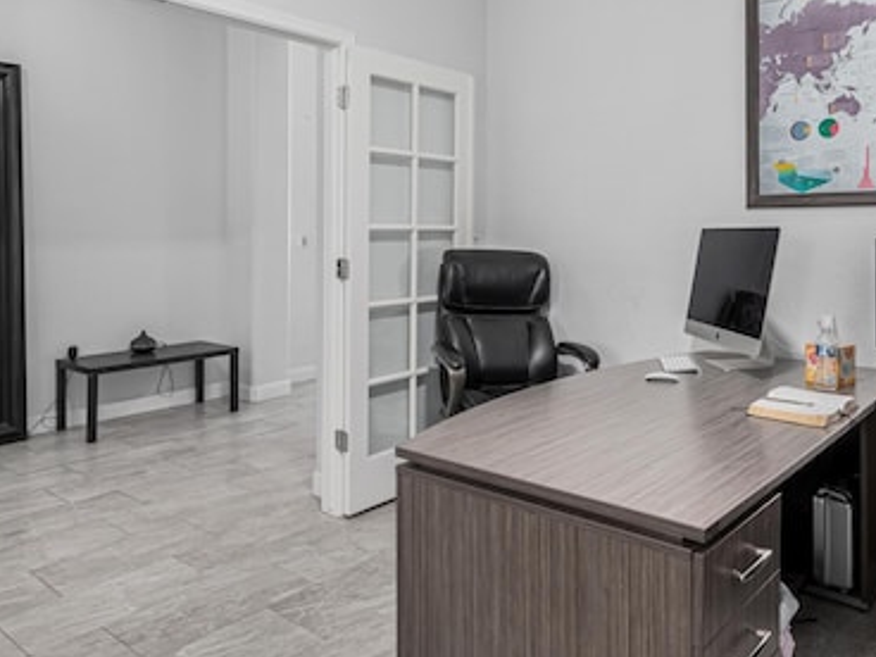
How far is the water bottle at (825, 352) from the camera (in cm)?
231.1
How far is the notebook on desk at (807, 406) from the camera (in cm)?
197.1
